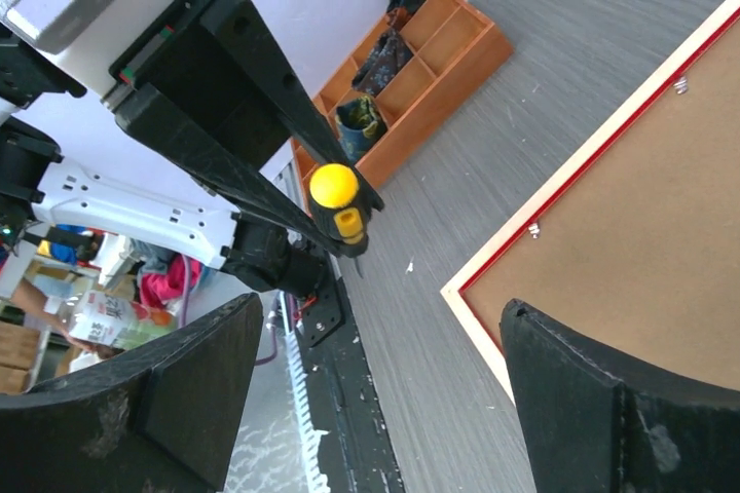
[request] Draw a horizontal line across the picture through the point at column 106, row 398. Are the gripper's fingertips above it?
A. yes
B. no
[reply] A
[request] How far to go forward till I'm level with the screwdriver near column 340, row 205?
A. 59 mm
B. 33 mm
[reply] A
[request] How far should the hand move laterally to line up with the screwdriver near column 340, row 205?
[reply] 18 mm to the left
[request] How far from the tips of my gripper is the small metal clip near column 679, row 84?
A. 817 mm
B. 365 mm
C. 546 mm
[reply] B
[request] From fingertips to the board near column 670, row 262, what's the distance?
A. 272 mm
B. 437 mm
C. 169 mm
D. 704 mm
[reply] A
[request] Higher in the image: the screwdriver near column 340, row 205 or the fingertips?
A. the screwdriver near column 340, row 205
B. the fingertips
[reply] A
